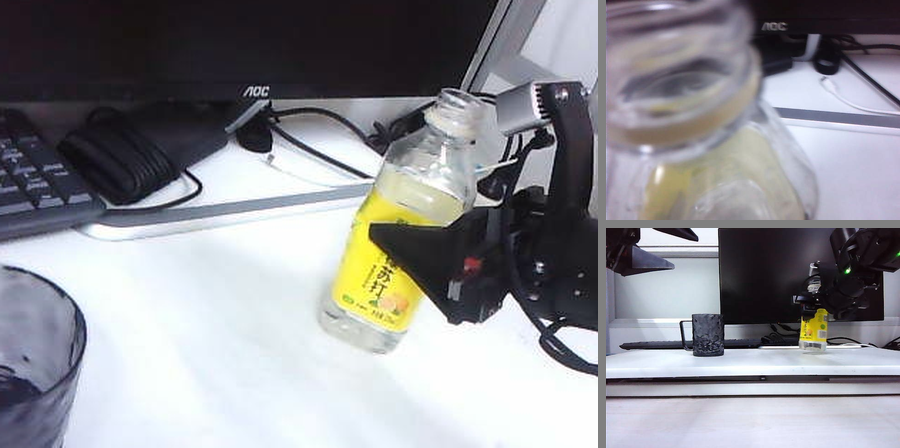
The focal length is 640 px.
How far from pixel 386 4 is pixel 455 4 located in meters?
0.09

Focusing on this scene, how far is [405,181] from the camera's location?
0.36 metres

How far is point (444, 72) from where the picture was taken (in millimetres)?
636

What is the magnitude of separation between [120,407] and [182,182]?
0.23m

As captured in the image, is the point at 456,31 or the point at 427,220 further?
the point at 456,31

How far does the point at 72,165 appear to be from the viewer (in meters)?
0.47

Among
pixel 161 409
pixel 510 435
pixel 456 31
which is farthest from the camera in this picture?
pixel 456 31

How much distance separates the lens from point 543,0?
77.8 cm

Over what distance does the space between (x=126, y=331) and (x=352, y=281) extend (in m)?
0.14

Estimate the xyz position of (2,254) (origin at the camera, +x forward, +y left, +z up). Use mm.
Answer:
(399, 180, -18)

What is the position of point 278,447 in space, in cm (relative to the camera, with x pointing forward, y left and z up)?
(34.4, 1.1, -11.9)

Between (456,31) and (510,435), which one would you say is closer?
(510,435)

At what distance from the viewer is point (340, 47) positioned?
0.54 m

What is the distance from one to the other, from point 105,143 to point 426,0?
11.61 inches

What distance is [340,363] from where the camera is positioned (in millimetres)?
413

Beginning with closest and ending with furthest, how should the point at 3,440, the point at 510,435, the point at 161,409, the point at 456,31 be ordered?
1. the point at 3,440
2. the point at 161,409
3. the point at 510,435
4. the point at 456,31

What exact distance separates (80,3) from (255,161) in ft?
0.78

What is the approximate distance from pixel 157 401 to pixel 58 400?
0.457 ft

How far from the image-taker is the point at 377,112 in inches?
29.78

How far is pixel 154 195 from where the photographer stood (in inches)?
19.43

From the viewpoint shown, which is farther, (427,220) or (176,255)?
(176,255)

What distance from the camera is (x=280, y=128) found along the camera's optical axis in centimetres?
64.5

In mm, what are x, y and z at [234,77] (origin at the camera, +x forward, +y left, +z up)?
(489, 49, 110)
